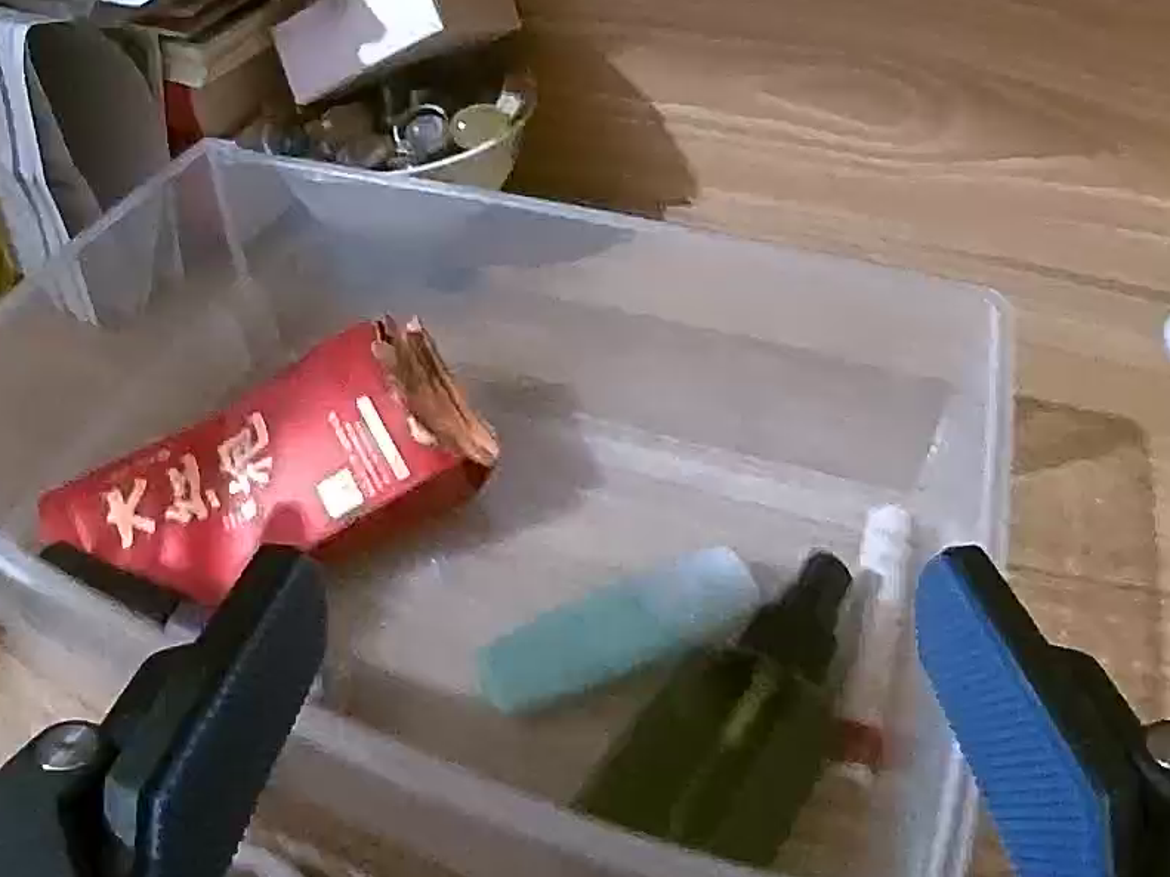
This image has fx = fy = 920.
1. In terms of distance to the camera, which is greater: the glossy red paper pack or the dark green translucent plastic bottle?
The glossy red paper pack.
2. Before I go further, how long is the matt teal tube?
7.4 cm.
